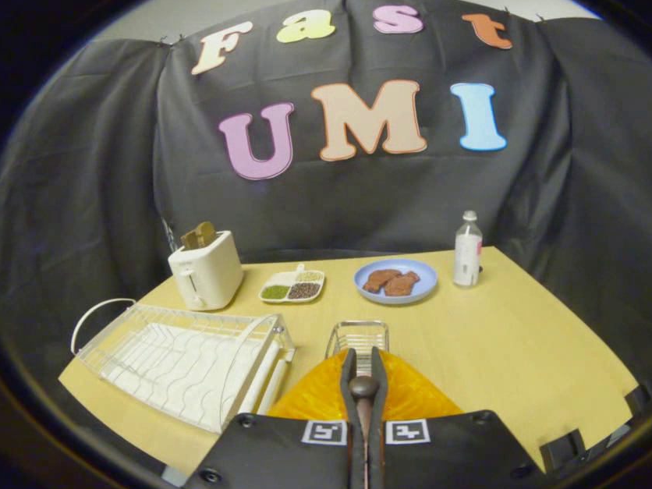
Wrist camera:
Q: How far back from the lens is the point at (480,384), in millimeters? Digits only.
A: 279
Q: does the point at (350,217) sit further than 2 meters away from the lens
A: no
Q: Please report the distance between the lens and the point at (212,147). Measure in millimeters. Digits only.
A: 878
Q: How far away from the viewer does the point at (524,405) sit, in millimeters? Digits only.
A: 205
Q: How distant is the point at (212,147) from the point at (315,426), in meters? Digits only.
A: 1.063
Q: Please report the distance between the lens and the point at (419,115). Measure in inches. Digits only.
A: 28.3
